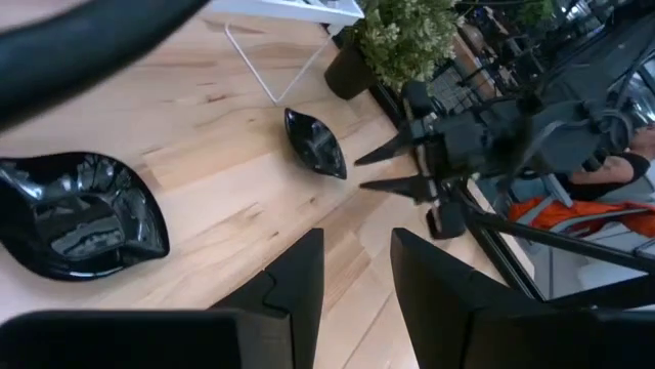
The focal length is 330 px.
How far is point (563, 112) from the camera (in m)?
0.309
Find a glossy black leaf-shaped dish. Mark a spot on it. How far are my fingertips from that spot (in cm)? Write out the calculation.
Where the fingertips would meet: pixel (360, 246), depth ≈ 11.0 cm
Glossy black leaf-shaped dish: pixel (83, 226), depth ≈ 21.9 cm
Forward = object depth − fingertip depth = 21.9 − 11.0 = 10.9 cm
Right of the fingertips ≈ -17.4 cm
Down from the fingertips ≈ 0.6 cm
Total distance = √(forward² + right² + down²) = √(10.9² + (-17.4)² + 0.6²) = 20.5 cm
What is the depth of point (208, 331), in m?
0.035
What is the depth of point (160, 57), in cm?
35.6
